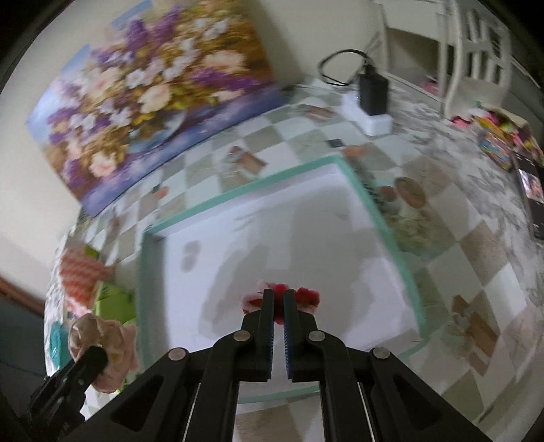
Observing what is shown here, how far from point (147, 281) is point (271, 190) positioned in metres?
0.207

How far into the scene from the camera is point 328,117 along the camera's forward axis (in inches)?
12.63

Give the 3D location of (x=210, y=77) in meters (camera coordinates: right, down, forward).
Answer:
(-0.128, -0.320, 0.305)

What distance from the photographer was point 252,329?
8.8cm

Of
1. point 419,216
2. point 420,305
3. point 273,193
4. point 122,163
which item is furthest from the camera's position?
point 122,163

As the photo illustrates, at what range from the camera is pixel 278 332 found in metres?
0.187

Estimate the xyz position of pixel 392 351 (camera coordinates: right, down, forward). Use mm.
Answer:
(107, 102, 149)

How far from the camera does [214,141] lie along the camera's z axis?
37.3cm

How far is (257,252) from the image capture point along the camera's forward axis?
0.233 metres

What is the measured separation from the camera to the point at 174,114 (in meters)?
0.337

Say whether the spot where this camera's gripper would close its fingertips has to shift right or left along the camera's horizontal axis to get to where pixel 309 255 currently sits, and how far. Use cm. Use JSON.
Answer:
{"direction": "right", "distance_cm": 3.4}

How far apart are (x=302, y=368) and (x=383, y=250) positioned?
0.169 meters

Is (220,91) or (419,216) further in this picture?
(220,91)

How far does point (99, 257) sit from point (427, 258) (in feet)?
1.844

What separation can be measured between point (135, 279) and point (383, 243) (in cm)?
34.7

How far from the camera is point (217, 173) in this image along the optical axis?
1.048 ft

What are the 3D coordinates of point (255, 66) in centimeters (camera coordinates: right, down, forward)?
(-3.9, -34.6, 31.1)

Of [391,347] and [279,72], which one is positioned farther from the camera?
[279,72]

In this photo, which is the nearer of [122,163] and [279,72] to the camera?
[122,163]

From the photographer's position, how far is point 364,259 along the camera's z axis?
198mm

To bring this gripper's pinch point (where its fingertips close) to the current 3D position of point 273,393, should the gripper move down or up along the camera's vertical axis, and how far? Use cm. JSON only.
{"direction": "down", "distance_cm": 10.9}

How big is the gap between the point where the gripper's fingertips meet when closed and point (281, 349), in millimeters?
83

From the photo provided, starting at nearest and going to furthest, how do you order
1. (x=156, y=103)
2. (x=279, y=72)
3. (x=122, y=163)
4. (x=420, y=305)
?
(x=420, y=305) → (x=156, y=103) → (x=122, y=163) → (x=279, y=72)

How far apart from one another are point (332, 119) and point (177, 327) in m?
0.396

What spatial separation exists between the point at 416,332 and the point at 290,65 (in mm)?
581

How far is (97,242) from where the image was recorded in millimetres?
361

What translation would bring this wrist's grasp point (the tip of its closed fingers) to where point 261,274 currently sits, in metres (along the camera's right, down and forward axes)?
(-0.016, 0.001, 0.090)
